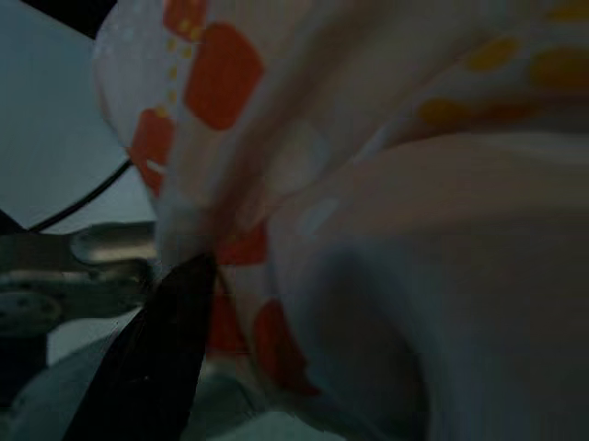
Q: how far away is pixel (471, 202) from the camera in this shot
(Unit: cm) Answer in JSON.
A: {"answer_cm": 8.6}
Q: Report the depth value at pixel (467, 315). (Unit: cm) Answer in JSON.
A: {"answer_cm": 8.2}
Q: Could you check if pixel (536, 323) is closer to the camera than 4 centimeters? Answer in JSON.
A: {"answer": false}
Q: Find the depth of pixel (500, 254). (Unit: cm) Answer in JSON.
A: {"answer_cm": 8.1}
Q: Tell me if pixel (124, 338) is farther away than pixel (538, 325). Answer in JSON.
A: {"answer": true}
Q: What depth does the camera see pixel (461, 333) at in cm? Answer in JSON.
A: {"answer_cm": 8.2}
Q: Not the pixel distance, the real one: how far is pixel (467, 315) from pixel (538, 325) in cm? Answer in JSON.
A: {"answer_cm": 1.4}
